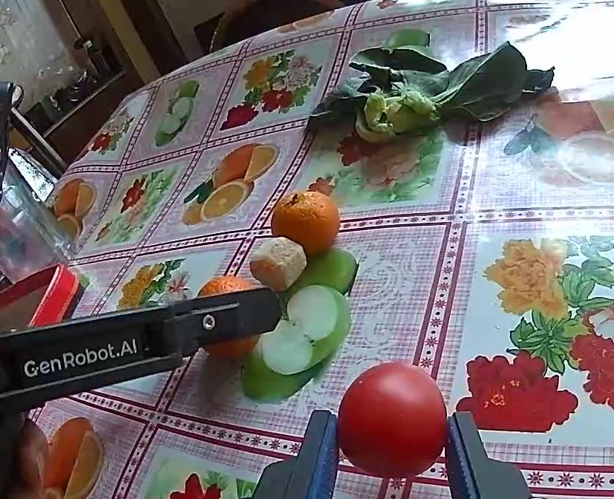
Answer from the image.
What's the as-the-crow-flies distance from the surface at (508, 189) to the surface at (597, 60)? approx 140 mm
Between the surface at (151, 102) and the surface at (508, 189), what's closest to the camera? The surface at (508, 189), I think.
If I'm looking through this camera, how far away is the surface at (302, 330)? The depth is 202 mm.
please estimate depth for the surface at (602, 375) Looks like 123 mm.
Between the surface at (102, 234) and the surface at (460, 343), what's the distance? Estimated: 368 mm.
